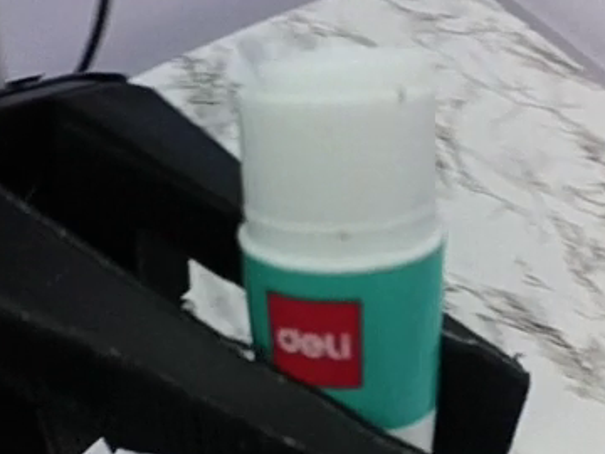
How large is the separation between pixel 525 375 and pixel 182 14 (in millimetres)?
687

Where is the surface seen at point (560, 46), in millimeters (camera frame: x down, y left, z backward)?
(-200, -281, -572)

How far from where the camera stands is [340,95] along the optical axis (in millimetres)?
48

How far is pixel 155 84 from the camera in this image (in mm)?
633

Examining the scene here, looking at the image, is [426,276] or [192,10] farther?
[192,10]

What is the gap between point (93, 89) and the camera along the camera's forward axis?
0.303 ft

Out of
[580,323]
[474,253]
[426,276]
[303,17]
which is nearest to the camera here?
[426,276]

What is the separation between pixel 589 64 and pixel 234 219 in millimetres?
591

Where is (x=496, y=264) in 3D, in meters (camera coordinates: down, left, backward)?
(0.029, -0.148, -0.426)

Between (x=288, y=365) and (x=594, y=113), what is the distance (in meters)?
0.544

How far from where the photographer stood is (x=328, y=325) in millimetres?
54

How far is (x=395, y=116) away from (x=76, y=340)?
0.034m

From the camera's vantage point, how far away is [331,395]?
0.055 m

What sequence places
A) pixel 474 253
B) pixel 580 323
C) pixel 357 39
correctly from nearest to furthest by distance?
1. pixel 580 323
2. pixel 474 253
3. pixel 357 39

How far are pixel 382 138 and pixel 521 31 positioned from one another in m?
0.631

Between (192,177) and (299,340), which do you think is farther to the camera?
(192,177)

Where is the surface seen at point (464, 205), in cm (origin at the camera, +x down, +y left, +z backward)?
(-1.8, -13.3, -46.4)

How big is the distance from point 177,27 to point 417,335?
2.287 feet

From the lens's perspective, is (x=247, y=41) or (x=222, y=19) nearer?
(x=247, y=41)

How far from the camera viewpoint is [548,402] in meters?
0.355

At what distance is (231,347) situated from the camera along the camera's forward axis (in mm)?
53

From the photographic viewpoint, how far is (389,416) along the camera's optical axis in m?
0.056

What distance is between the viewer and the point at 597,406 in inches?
13.65
